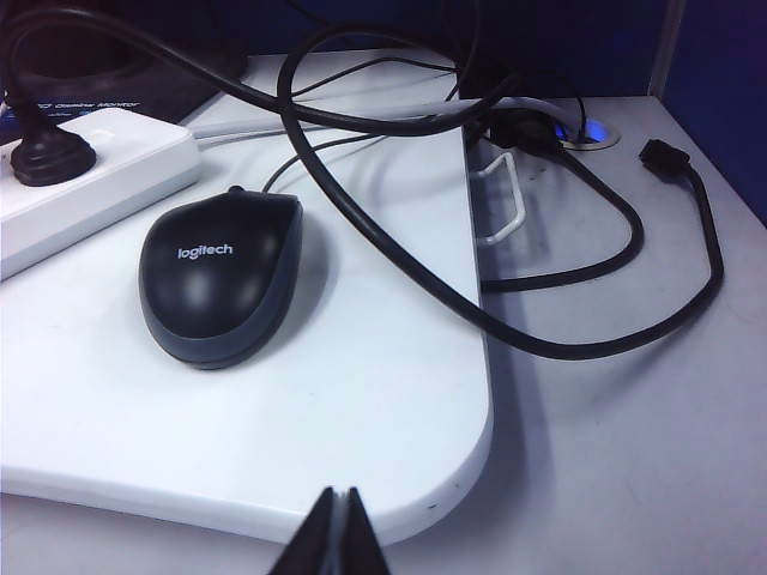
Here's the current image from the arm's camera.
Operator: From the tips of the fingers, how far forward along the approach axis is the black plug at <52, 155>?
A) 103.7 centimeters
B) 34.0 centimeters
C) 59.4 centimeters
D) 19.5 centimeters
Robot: D
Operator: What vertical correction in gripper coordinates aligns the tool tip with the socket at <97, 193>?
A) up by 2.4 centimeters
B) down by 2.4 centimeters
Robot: B
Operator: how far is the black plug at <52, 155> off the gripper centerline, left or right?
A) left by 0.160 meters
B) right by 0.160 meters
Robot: A
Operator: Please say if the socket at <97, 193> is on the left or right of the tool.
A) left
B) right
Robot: A
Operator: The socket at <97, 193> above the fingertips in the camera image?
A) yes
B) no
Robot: A
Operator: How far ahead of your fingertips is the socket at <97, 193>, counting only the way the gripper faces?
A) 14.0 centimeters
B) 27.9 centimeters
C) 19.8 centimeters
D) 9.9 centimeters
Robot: C
